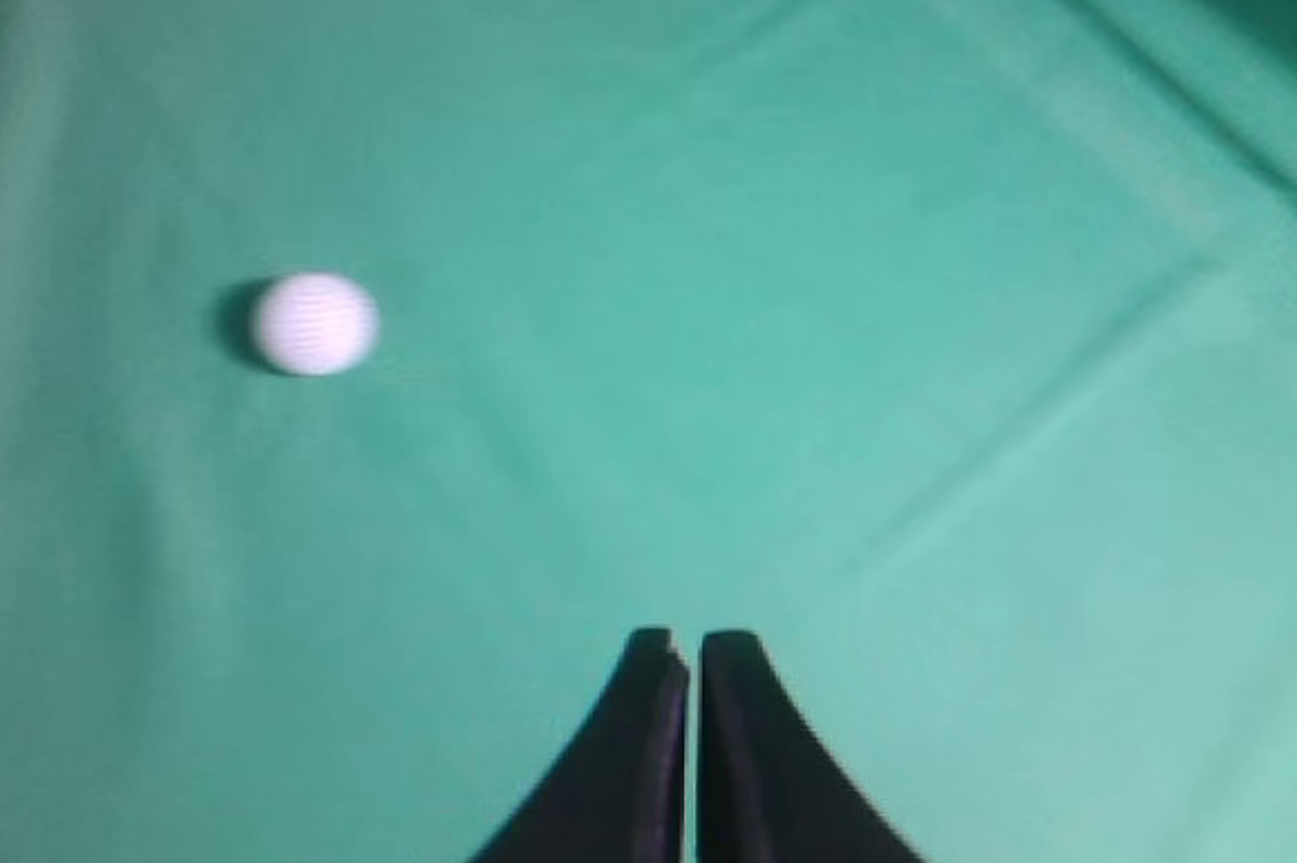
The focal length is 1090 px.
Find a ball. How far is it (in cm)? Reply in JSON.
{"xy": [316, 320], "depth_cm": 44.4}
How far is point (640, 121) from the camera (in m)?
0.526
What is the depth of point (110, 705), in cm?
41.3
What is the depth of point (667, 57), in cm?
54.1
